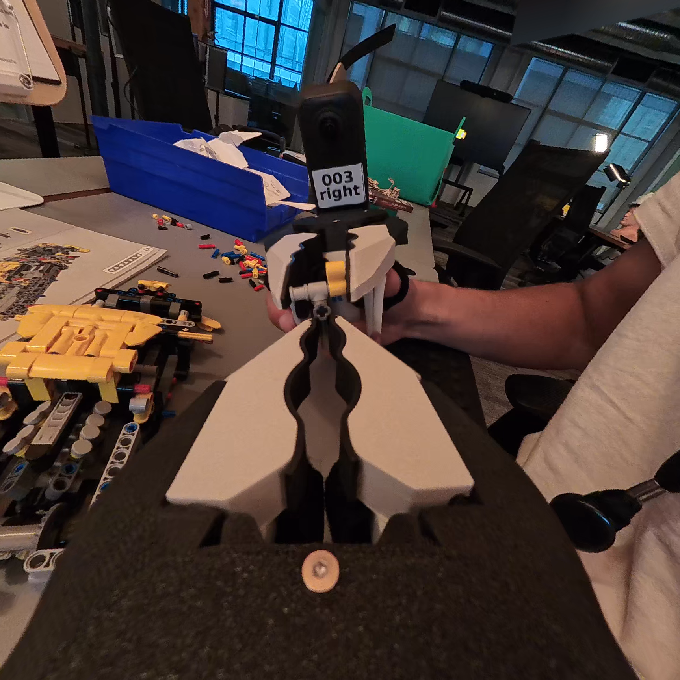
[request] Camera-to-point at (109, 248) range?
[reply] 0.37 m
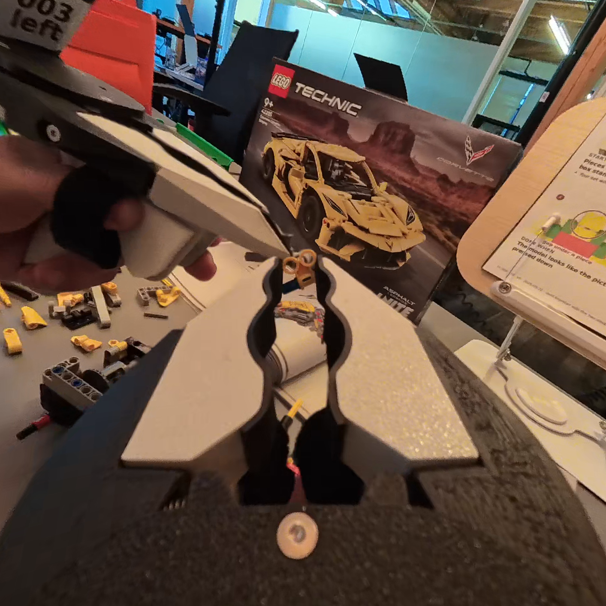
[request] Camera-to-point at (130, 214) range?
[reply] 0.15 m
